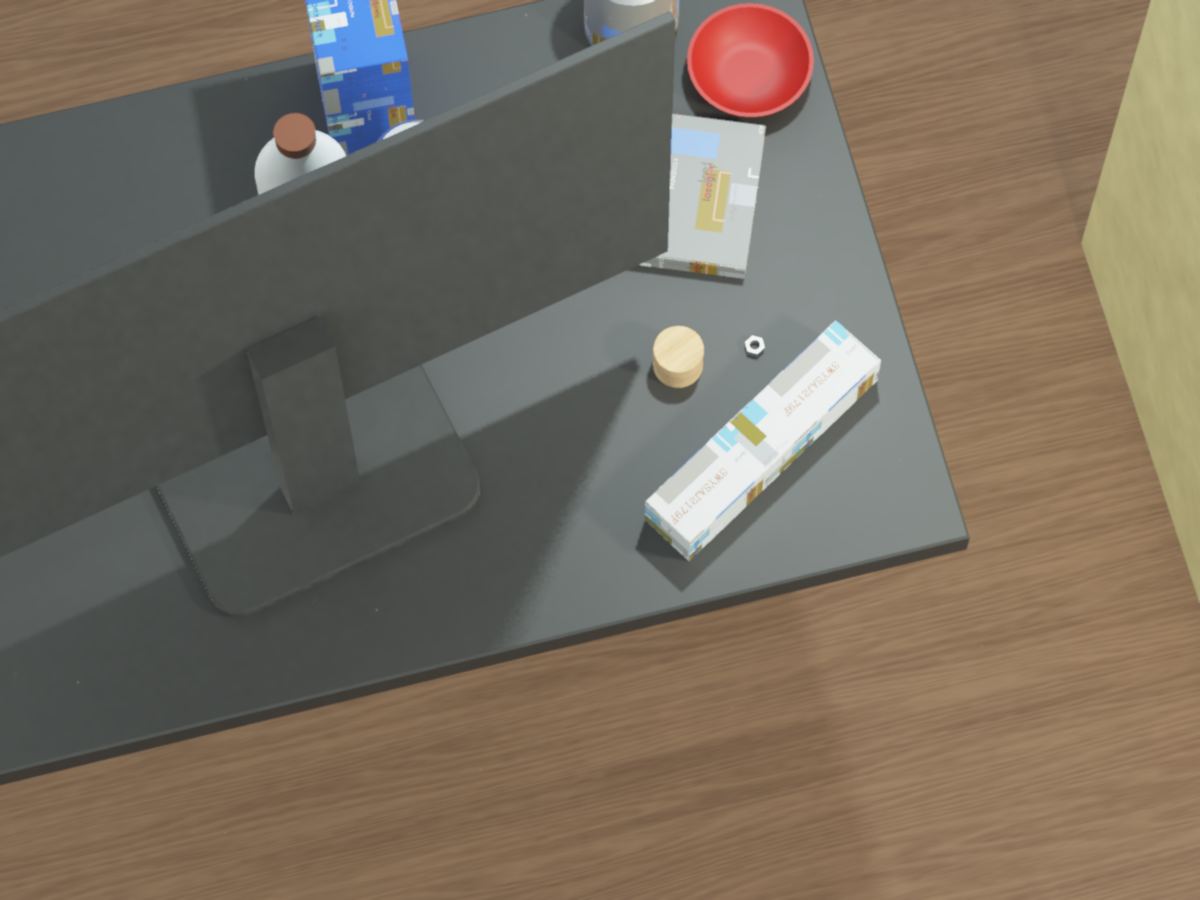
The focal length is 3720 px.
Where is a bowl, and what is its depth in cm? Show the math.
Pixel: (750, 60)
Opposite edges: (687, 60), (812, 60)
Apparent span = 812 - 687 = 125 px
Physical span ≈ 9.7 cm
Depth = focal length × physical span / apparent span = 3720 × 9.7 / 125 = 288.7 cm
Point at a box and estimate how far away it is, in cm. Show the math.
Pixel: (360, 68)
Opposite edges: (319, 79), (407, 62)
Apparent span = √((407 - 319)² + (79 - 62)²) = 90 px
Physical span ≈ 6.5 cm
Depth = focal length × physical span / apparent span = 3720 × 6.5 / 90 = 268.7 cm
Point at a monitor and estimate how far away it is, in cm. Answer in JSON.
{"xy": [330, 327], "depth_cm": 256.9}
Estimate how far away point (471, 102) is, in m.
2.373
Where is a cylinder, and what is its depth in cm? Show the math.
Pixel: (678, 356)
Opposite edges: (678, 326), (678, 387)
Apparent span = 387 - 326 = 61 px
Physical span ≈ 4.6 cm
Depth = focal length × physical span / apparent span = 3720 × 4.6 / 61 = 280.5 cm
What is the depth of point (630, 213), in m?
2.640
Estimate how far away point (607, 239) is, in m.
2.662
